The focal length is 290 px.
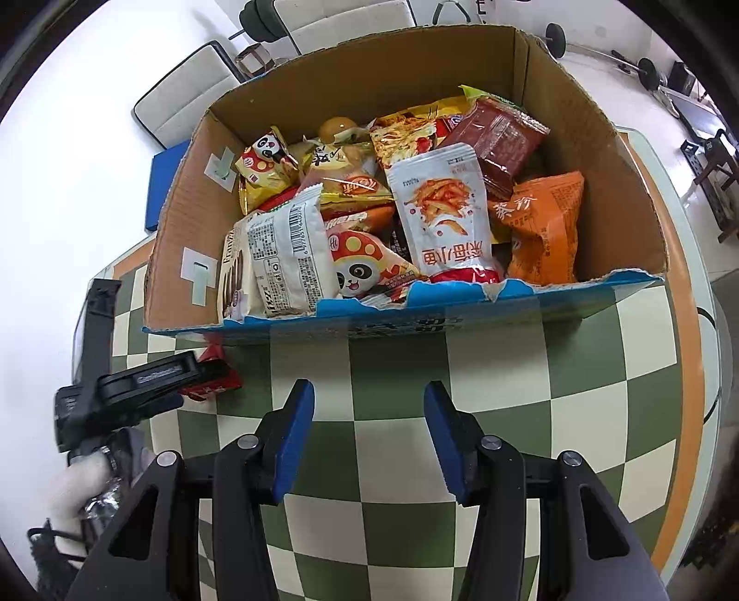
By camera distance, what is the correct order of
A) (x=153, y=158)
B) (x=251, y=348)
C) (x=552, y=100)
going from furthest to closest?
(x=153, y=158) > (x=251, y=348) > (x=552, y=100)

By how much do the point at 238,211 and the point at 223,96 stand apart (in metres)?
0.135

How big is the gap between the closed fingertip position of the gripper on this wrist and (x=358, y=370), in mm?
99

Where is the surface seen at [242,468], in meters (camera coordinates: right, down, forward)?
(-0.033, 0.040, 0.061)

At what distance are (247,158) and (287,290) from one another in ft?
0.545

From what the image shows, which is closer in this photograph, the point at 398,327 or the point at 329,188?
the point at 398,327

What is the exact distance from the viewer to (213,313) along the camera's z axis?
23.8cm

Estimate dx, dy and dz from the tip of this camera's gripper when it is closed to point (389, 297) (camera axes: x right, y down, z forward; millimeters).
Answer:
(14, -49, 81)

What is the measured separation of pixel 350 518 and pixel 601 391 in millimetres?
234

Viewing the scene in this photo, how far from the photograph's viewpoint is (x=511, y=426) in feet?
0.604

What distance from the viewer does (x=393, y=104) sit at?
240 millimetres

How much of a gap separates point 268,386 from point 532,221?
0.252 m

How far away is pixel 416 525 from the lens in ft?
0.610

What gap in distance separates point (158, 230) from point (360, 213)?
0.169 metres

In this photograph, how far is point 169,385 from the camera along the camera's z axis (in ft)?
0.543

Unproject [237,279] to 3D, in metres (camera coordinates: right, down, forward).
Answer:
(-0.112, -0.029, 0.224)

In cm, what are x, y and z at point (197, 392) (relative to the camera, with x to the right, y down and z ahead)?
(-16.6, 7.6, 23.4)

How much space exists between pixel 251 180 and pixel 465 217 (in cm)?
21.4

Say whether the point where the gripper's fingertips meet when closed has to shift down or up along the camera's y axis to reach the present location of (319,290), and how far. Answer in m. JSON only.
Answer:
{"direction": "up", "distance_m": 0.052}

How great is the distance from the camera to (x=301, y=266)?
0.605 ft

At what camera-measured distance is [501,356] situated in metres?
0.198

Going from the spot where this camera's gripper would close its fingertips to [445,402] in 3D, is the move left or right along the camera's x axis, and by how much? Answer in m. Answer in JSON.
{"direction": "right", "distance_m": 0.026}

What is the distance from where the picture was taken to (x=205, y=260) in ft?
0.765

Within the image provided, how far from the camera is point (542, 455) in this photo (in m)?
0.171

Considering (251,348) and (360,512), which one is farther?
(251,348)

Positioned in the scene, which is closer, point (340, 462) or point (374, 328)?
point (374, 328)

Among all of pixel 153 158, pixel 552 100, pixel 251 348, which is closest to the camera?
pixel 552 100
